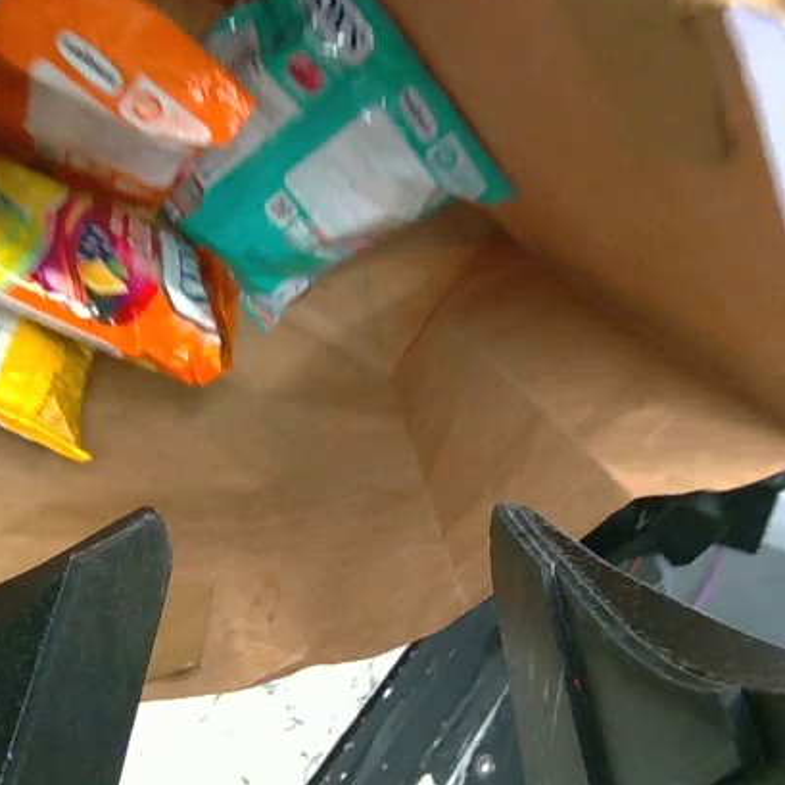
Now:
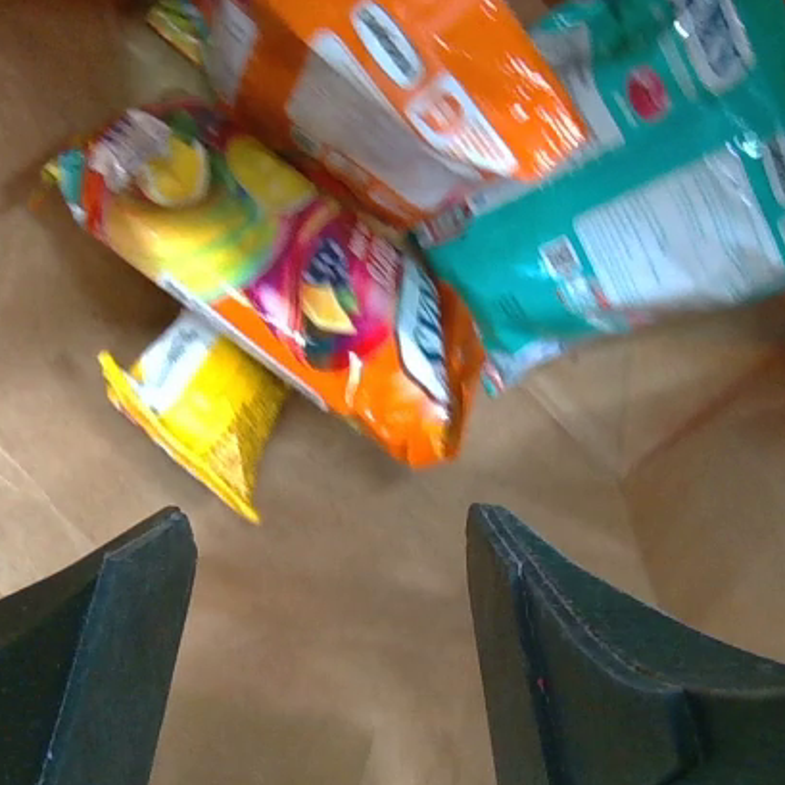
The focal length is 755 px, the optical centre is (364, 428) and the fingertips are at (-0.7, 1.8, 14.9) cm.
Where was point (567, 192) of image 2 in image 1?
[271, 157]
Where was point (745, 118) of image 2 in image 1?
[382, 80]
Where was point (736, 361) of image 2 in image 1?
[451, 261]
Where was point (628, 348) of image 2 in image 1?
[364, 269]
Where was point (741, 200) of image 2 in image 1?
[396, 142]
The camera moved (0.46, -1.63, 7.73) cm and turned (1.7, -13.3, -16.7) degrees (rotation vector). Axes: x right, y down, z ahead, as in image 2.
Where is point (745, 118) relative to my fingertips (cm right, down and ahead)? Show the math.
In image 1: (382, 80)
Lens distortion: small
Without the rotation = (382, 80) rotated by (-1.7, 13.3, 16.7) degrees = (659, 137)
Shift in x = 659 - 745 = -86 px
Pixels from centre = 659 - 364 = 295 px
Depth = (focal length · move right - pixels from centre · move ahead) / shift = (755 · 0.46 - 295 · 7.73) / (-86) = (347.3 - 2280.35) / (-86) = -1933.05 / (-86) = 22.5 cm
Right of the camera ≈ 11.6 cm
Down from the camera ≈ -9.3 cm
Offset = (right, down, depth) - fingertips = (11.6, -9.3, 22.5) - (-0.7, 1.8, 14.9) = (12.3, -11.1, 7.6) cm
Between the fingers? no
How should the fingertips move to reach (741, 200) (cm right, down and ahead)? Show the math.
In image 1: (396, 142)
Lens distortion: small
Without the rotation = (396, 142) rotated by (-1.7, 13.3, 16.7) degrees = (655, 202)
Shift in x = 655 - 741 = -86 px
Pixels from centre = 655 - 364 = 291 px
Depth = (focal length · move right - pixels from centre · move ahead) / shift = (755 · 0.46 - 291 · 7.73) / (-86) = (347.3 - 2249.43) / (-86) = -1902.13 / (-86) = 22.1 cm
Right of the camera ≈ 11.2 cm
Down from the camera ≈ -6.8 cm
Offset = (right, down, depth) - fingertips = (11.2, -6.8, 22.1) - (-0.7, 1.8, 14.9) = (11.9, -8.6, 7.2) cm
Between the fingers? no
